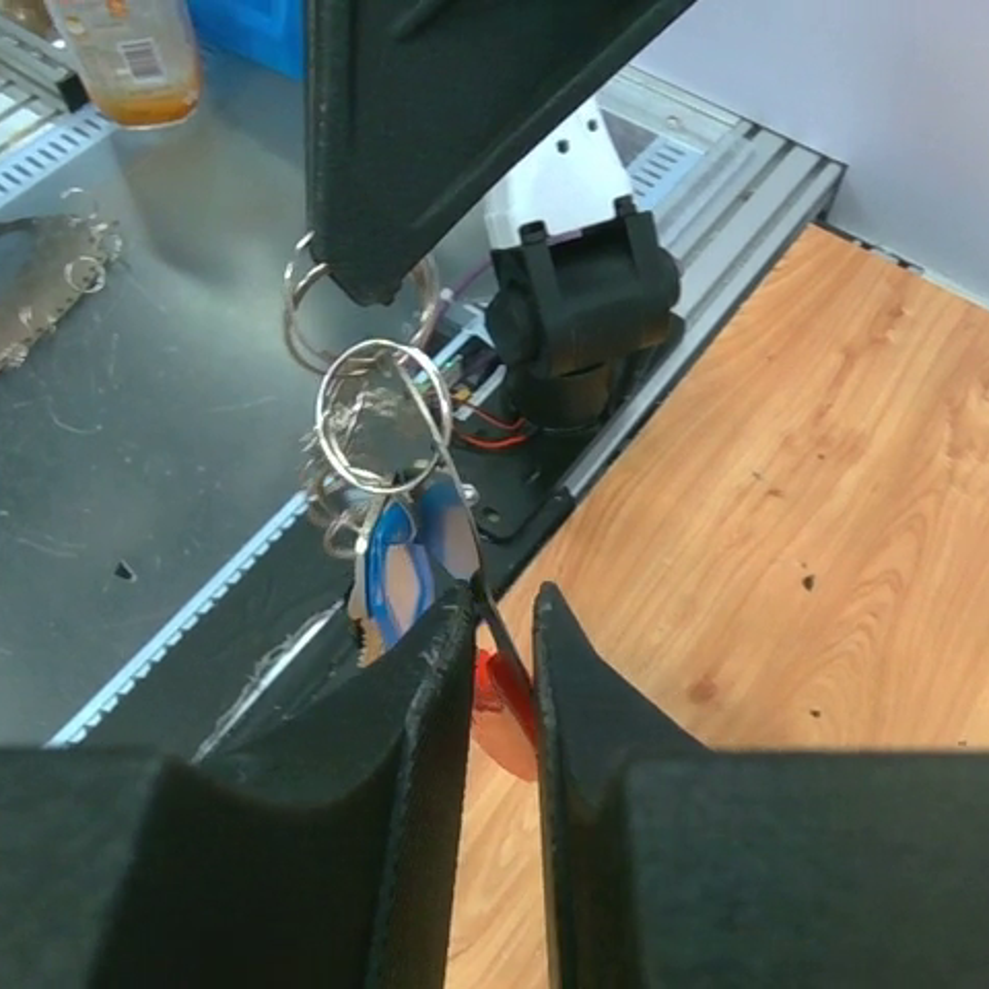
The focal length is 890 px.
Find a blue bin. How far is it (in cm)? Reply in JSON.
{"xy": [264, 42], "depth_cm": 67.3}
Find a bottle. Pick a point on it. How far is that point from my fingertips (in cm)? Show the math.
Where the fingertips would meet: at (502, 606), depth ≈ 14.9 cm
Bottle: at (155, 56), depth ≈ 61.8 cm
Ahead = object depth − fingertip depth = 61.8 − 14.9 = 46.9 cm
Right of the fingertips ≈ -26.3 cm
Down from the fingertips ≈ -32.4 cm
Distance = √(ahead² + right² + down²) = √(46.9² + (-26.3)² + (-32.4)²) = 62.8 cm
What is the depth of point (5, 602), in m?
0.473
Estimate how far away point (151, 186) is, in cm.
63.8
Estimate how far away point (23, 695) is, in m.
0.448
